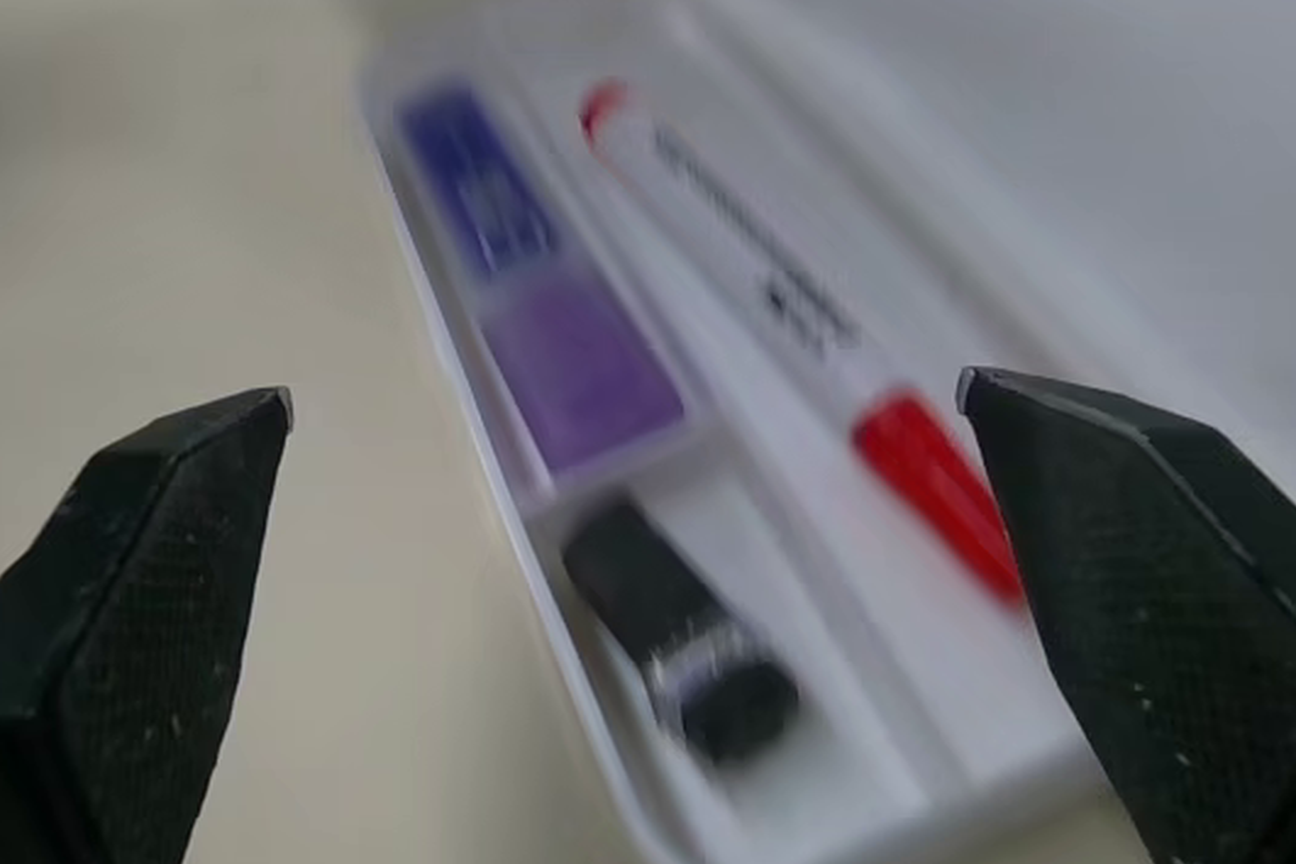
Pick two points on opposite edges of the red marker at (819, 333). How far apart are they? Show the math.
True size ≈ 1.5 cm
Edge pixels: (783, 365), (844, 312)
Apparent size = √((844 − 783)² + (365 − 312)²) = 81 px
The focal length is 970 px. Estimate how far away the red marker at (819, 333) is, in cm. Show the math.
Distance = focal length × true size / apparent size = 970 × 1.5 / 81 = 18.0 cm
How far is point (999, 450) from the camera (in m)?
0.095
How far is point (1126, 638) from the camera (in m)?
0.074
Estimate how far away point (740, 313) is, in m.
0.183
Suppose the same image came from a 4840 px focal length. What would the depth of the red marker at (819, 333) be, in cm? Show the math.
Distance = focal length × true size / apparent size = 4840 × 1.5 / 81 = 89.6 cm
